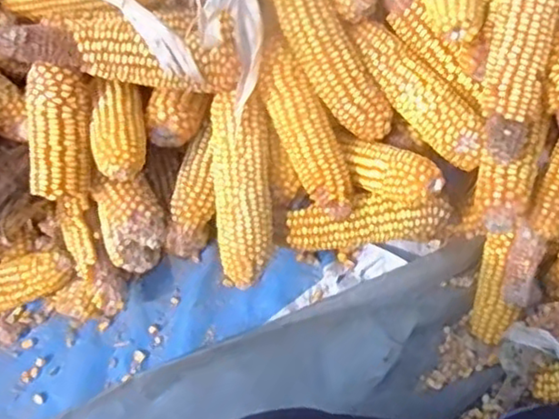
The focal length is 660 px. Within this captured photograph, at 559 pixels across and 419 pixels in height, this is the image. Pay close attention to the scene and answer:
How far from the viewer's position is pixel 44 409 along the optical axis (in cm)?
67.5

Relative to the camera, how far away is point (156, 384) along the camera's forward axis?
2.164 ft

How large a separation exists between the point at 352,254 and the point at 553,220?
211mm

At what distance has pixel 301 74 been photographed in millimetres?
587

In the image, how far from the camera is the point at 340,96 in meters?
0.570

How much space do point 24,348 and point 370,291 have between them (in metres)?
0.355

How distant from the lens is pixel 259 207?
58.8 centimetres

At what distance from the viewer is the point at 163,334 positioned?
2.255 feet

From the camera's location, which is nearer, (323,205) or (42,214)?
(323,205)

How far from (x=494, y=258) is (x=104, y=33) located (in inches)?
15.88

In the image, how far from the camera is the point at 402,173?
0.570m

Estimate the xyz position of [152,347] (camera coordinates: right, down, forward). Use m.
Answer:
(-0.125, 0.140, 0.685)

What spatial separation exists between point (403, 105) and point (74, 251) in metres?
0.337

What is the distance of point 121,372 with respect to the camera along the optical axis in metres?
0.686

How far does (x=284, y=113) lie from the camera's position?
587mm

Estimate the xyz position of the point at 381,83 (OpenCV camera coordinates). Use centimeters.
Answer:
(9.3, -11.3, 58.2)

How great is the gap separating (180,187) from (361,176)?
0.544 feet

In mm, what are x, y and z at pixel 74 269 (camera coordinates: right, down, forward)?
(-190, 57, 652)

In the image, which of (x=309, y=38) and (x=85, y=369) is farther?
(x=85, y=369)

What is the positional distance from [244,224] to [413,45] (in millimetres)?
220
